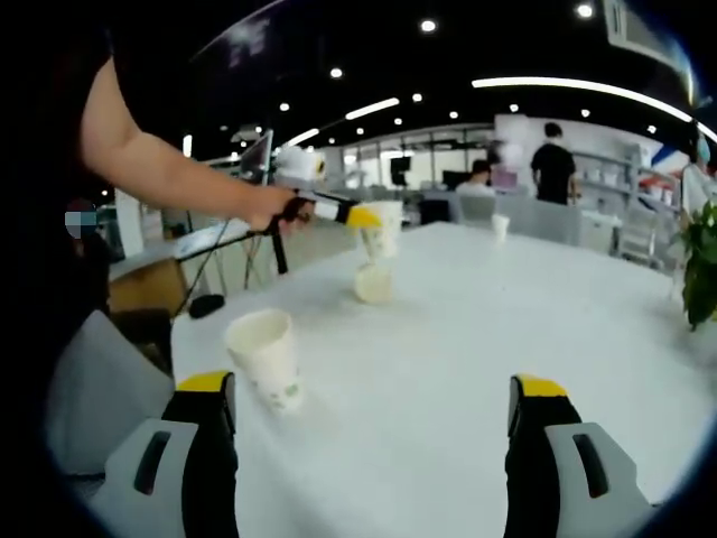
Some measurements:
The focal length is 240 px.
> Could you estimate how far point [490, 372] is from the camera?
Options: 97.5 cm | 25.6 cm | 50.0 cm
25.6 cm
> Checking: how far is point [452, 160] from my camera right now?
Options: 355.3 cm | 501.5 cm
501.5 cm
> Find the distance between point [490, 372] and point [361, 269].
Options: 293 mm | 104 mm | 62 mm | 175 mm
293 mm
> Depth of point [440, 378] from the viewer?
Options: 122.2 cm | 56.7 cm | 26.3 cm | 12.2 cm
26.3 cm
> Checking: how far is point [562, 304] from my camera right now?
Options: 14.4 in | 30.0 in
14.4 in
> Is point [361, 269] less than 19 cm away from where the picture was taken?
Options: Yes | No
No
